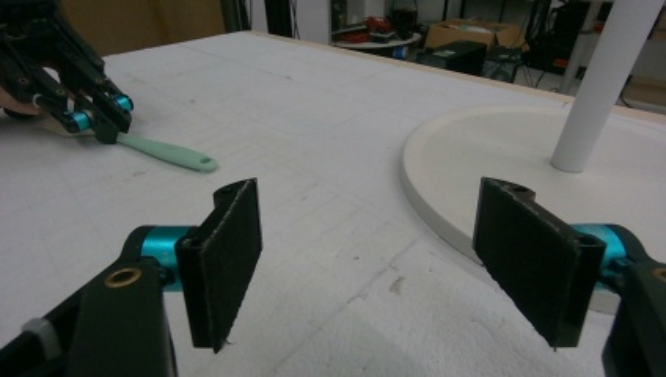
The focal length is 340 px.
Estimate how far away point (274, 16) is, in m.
1.418
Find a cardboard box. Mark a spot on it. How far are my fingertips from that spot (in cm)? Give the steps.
Where the fingertips would meet: at (359, 208), depth ≈ 11.2 cm
Cardboard box: at (490, 33), depth ≈ 220.6 cm
Ahead = object depth - fingertip depth = 220.6 - 11.2 = 209.4 cm
Right of the fingertips ≈ 102.1 cm
Down from the fingertips ≈ -101.0 cm
Distance = √(ahead² + right² + down²) = √(209.4² + 102.1² + (-101.0)²) = 253.9 cm
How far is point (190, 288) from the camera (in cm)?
6.7
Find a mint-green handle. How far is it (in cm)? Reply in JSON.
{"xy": [171, 153], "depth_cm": 25.5}
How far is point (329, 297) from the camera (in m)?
0.153
